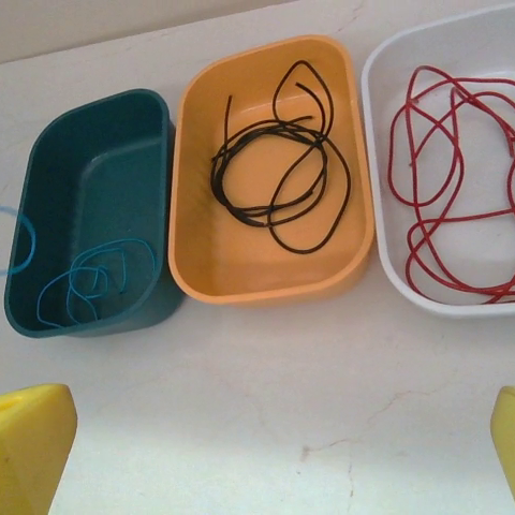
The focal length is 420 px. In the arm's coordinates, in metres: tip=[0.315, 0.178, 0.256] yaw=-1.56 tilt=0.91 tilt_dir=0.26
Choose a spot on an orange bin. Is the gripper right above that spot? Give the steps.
Orange bin: at (226, 262)
Where the gripper would land: (379, 429)
Offset right in the image ≈ -0.126 m
Offset up in the image ≈ 0.143 m
Image right, in the arm's axes = (cos(yaw), sin(yaw)) = (cos(-1.56), sin(-1.56)) = (0.011, -1.000)
Image up, in the arm's axes = (-sin(yaw), cos(yaw)) = (1.000, 0.011)
Move = offset right × image right + offset up × image up = -0.126 × (0.011, -1.000) + 0.143 × (1.000, 0.011) = (0.142, 0.128) m
Goal = tip + move = (0.315, 0.178) + (0.142, 0.128) = (0.457, 0.306) m
Distance to move = √(0.142² + 0.128²) = 0.191 m
Lined up (within 0.02 m)? 0.191 ≥ 0.02, so no
